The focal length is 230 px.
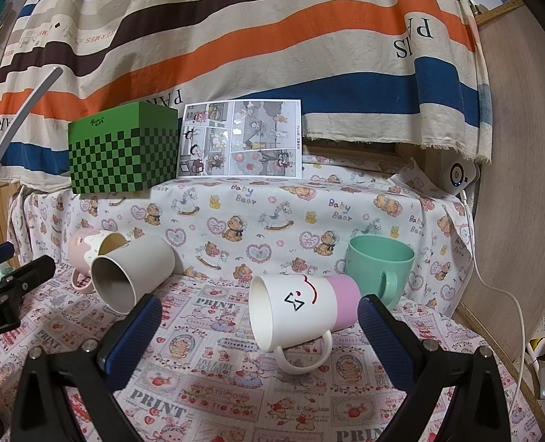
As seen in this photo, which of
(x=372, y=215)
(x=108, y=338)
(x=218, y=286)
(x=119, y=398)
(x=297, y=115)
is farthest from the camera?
(x=297, y=115)

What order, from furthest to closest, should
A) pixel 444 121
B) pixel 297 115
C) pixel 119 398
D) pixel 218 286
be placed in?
pixel 297 115 > pixel 218 286 > pixel 444 121 > pixel 119 398

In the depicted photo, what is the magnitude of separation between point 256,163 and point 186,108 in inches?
7.43

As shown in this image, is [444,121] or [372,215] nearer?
[444,121]

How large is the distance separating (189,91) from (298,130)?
236 millimetres

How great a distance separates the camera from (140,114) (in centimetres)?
26.0

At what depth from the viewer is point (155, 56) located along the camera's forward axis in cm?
31.3

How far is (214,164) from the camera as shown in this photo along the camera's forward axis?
39.2 cm

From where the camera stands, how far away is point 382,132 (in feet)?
0.992

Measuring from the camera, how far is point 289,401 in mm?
152

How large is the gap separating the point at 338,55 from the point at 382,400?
43.9cm

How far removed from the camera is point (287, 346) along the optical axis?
0.638ft

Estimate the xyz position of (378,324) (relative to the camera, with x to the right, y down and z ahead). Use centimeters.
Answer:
(4.5, 4.3, 8.2)

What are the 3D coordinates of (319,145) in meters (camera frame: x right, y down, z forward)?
(0.087, -0.139, 0.406)

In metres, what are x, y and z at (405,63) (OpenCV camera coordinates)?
(0.209, -0.246, 0.253)

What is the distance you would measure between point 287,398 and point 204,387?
73 mm

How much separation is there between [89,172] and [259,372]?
37.6 cm

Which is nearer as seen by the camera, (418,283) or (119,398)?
(119,398)

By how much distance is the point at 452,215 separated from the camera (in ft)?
0.916

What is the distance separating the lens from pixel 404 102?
0.279 meters

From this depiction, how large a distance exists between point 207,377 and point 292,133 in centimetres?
38.7

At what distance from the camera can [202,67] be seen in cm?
37.0

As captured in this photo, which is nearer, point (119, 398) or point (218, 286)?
point (119, 398)
